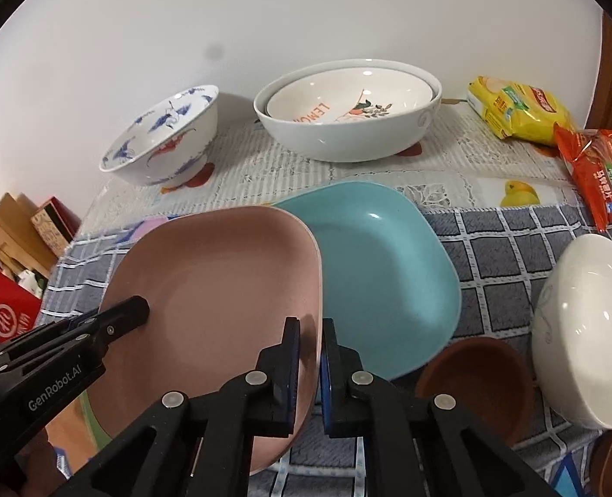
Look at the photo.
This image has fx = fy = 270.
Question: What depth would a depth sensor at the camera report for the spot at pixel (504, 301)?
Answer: approximately 146 millimeters

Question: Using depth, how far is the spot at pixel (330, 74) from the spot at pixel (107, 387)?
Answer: approximately 397 millimeters

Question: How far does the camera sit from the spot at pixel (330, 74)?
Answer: approximately 299 millimeters

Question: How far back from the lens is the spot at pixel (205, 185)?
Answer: approximately 294 millimeters

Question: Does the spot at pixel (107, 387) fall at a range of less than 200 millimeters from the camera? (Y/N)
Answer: Y

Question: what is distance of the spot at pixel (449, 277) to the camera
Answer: approximately 141 millimeters

